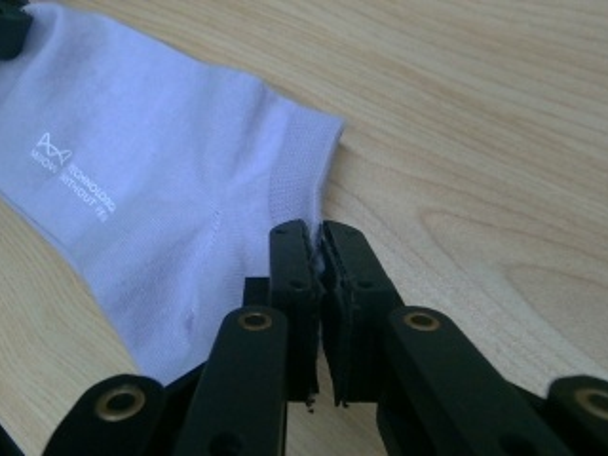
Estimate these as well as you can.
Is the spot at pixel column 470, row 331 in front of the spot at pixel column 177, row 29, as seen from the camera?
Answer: yes
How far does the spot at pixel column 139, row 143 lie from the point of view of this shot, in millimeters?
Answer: about 146 millimetres
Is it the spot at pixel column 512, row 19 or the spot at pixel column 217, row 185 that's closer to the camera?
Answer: the spot at pixel column 217, row 185
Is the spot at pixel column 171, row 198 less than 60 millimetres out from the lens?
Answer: no
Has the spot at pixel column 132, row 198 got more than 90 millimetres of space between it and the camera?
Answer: yes
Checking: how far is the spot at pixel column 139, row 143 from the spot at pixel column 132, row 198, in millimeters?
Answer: about 24 millimetres
